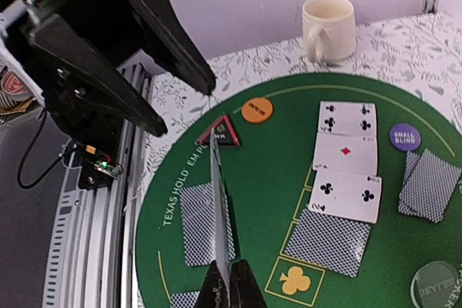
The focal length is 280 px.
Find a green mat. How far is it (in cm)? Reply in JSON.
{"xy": [266, 179], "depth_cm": 35.4}
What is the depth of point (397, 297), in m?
0.22
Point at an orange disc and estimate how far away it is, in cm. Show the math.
Pixel: (257, 108)
Opposite edges: (243, 117), (271, 103)
Span in pixels = sqrt((271 - 243)^2 + (117 - 103)^2) = 31 px
Real span ≈ 4.9 cm
Distance from the camera = focal length * real span / span in pixels = 280 * 4.9 / 31 = 44.3 cm
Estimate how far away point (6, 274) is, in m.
0.34
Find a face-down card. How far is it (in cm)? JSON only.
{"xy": [328, 240], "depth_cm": 28.3}
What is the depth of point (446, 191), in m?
0.26
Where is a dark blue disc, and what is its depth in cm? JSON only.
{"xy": [405, 137], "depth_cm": 32.8}
